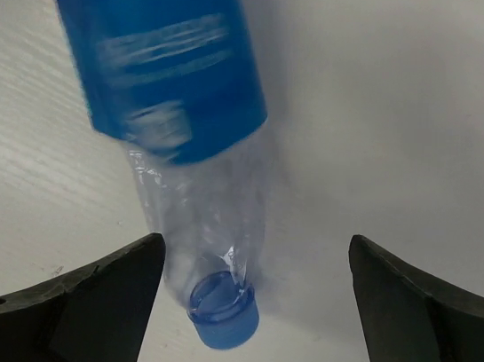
* **the blue-capped bottle left/right from fingers:** left: 0.024 m
* **camera depth of the blue-capped bottle:** 0.101 m
